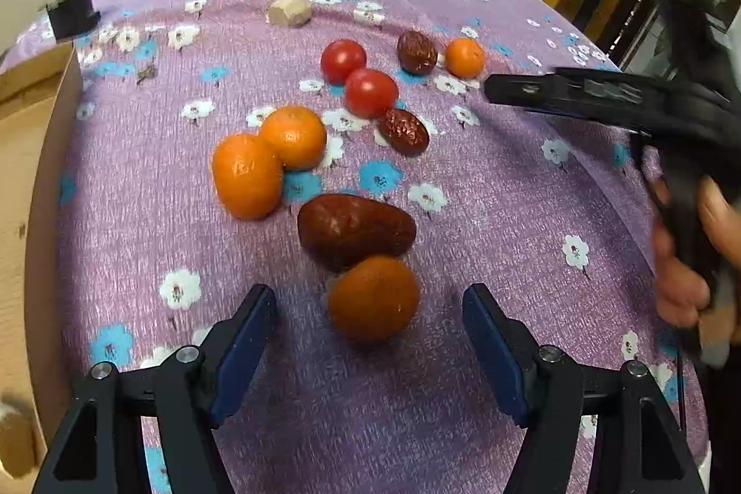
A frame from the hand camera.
[request] If both were identical tools, which would look larger to this wrist camera, the big date near (356, 229) or the small orange near (464, 56)?
[reply] The big date
[request] In standard pixel coordinates, does the red date near (404, 132) have a larger x-coordinate than the pale chunk?
[reply] Yes
[request] Approaching the small orange near (464, 56) to sweep it apart from the pale chunk: come at it from the right or left, in camera terms?
[reply] Left
[request] If a ripple spread out evenly in all directions from the camera, which object would it pass first, the big date near (356, 229) or the pale chunk?
[reply] The big date
